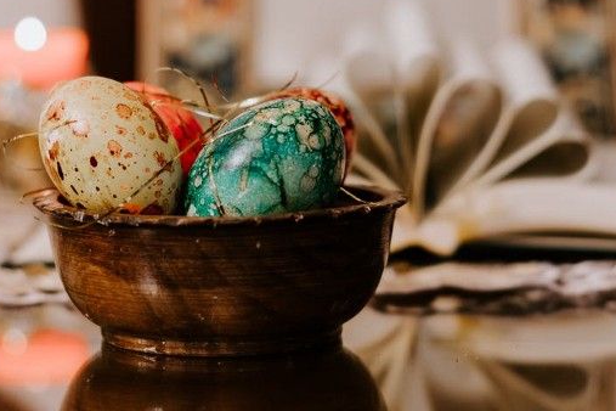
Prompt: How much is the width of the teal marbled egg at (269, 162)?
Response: 3.8cm

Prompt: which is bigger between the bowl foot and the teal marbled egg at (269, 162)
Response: The bowl foot

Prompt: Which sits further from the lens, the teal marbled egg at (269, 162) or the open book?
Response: The open book

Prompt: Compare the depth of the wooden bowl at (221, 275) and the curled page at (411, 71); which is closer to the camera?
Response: The wooden bowl

